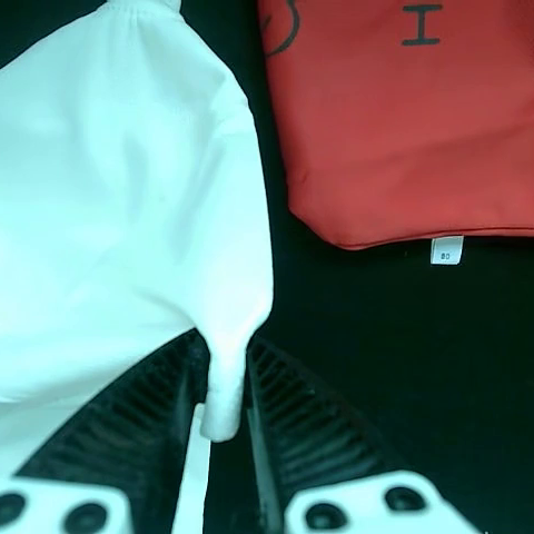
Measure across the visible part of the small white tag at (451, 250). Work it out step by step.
Physical size ≈ 1.5 cm
Edges: (432, 250), (462, 250)
Apparent size = 462 − 432 = 30 px
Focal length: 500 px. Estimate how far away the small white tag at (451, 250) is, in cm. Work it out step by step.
Depth = focal length × physical size / apparent size = 500 × 1.5 / 30 = 25.0 cm
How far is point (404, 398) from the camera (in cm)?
25.6
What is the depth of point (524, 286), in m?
0.253
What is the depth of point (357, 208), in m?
0.219
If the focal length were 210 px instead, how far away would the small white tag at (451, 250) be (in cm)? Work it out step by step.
Depth = focal length × physical size / apparent size = 210 × 1.5 / 30 = 10.5 cm
